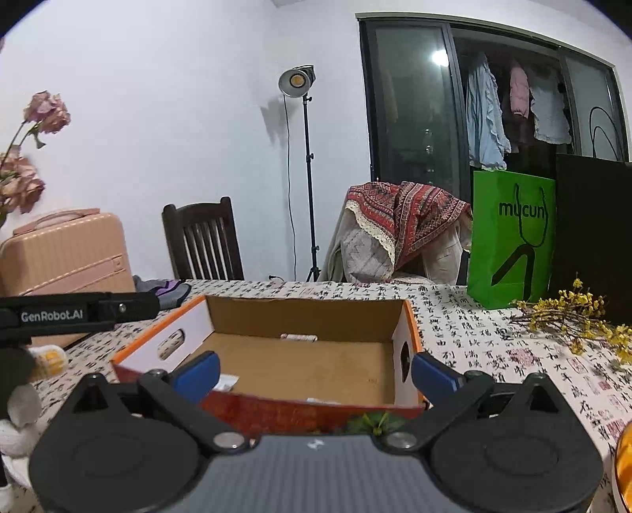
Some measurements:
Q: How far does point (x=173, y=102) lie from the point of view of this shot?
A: The depth of point (x=173, y=102) is 84 cm.
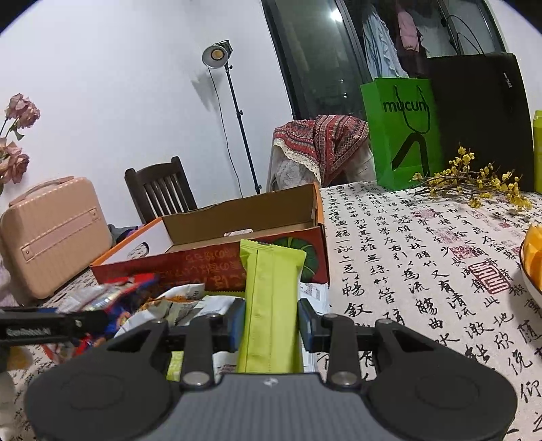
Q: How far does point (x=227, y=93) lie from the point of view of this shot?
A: The depth of point (x=227, y=93) is 161 cm.
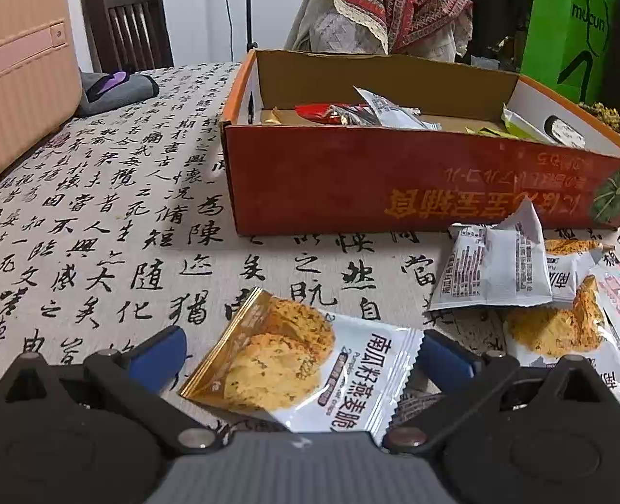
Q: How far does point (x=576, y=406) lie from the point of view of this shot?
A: The depth of point (x=576, y=406) is 6 cm.
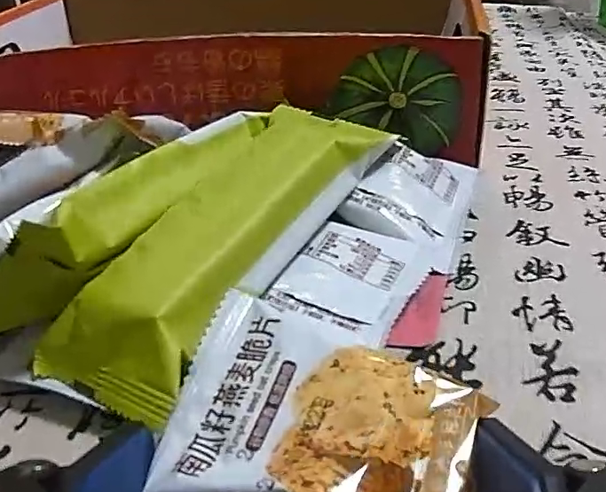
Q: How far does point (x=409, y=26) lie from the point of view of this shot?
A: The depth of point (x=409, y=26) is 47 cm.
